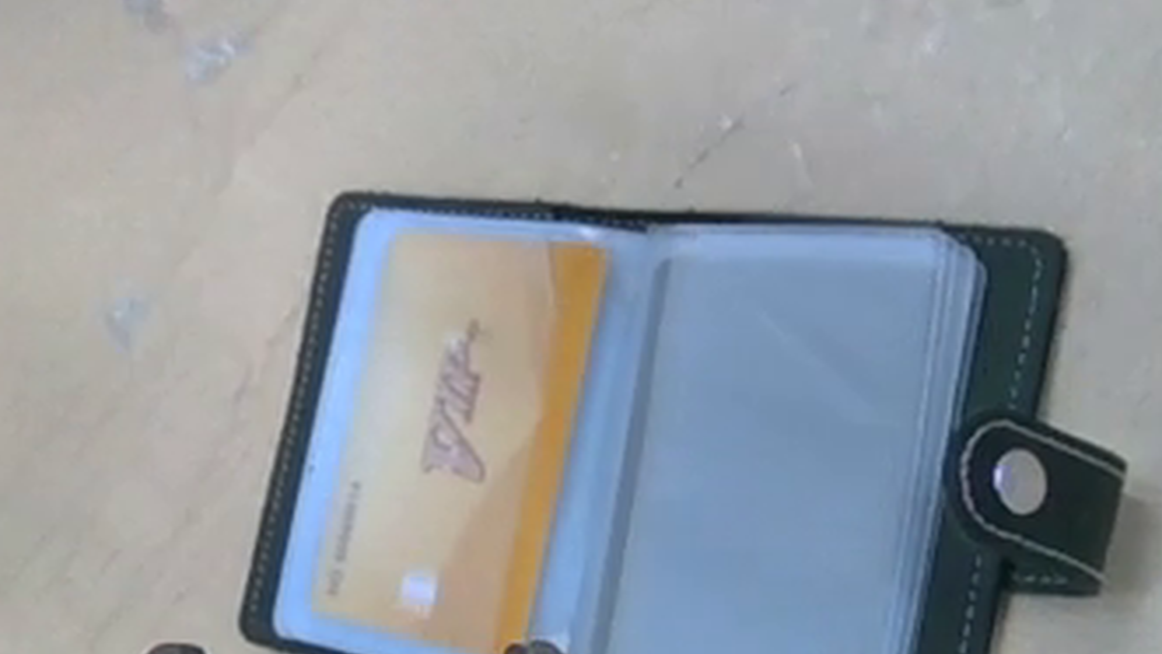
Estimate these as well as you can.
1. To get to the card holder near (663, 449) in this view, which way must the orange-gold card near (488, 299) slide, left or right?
Right.
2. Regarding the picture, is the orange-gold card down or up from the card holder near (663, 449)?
Up.
